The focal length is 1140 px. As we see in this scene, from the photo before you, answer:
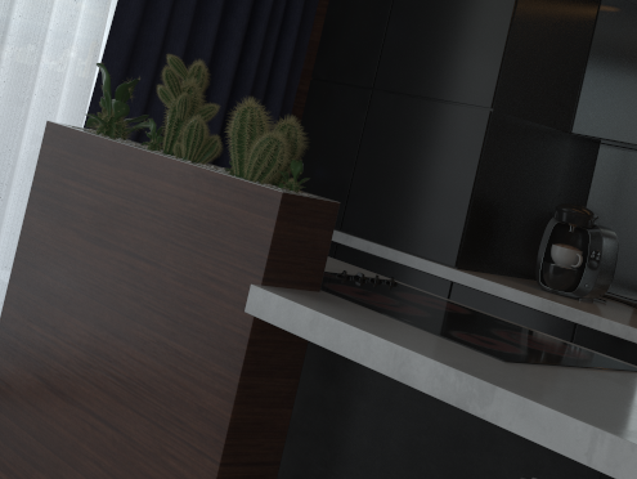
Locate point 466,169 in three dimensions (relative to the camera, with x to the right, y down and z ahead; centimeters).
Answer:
(51, -25, 404)

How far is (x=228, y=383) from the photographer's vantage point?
2.50 m

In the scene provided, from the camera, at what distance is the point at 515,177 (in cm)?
415

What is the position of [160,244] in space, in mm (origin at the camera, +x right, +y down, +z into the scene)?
(-378, 12, 2726)

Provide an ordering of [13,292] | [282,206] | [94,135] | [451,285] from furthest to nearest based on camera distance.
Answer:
1. [451,285]
2. [13,292]
3. [94,135]
4. [282,206]

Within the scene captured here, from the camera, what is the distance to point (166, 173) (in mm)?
2741

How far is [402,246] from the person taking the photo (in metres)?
4.21

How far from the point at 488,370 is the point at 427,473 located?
316mm

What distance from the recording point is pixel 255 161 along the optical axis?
2535 millimetres

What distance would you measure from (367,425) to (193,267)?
527 mm

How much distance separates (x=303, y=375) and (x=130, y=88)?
3.21ft

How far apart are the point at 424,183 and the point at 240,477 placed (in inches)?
73.1

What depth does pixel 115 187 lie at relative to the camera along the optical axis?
2889 millimetres

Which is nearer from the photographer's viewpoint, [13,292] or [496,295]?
[13,292]

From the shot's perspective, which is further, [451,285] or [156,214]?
[451,285]

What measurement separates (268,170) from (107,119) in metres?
0.70

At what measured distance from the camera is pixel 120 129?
10.0ft

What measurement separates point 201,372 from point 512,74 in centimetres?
194

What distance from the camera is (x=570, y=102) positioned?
4.28 m

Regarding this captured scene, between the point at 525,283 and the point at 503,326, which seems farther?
the point at 525,283

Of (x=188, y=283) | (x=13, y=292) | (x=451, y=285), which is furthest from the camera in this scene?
(x=451, y=285)

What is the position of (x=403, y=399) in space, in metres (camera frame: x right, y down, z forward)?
(0.17, 0.32, 2.39)

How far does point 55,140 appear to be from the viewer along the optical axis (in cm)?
312
